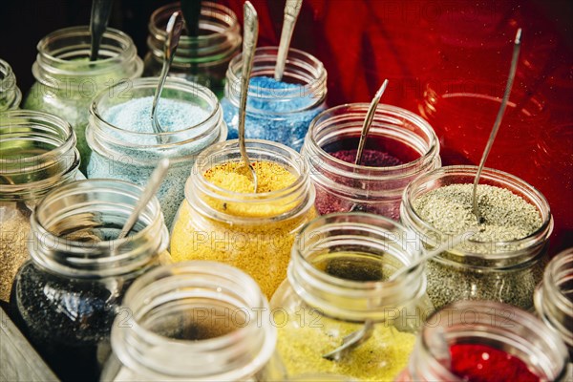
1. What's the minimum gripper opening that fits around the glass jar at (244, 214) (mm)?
97 mm
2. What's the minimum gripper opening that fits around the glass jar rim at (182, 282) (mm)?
88 mm
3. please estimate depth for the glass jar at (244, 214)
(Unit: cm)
66.2 cm
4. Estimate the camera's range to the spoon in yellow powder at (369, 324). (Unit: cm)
60.1 cm
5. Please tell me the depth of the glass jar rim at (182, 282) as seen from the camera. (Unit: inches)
24.3 in
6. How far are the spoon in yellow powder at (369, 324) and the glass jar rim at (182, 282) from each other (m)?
0.114 m
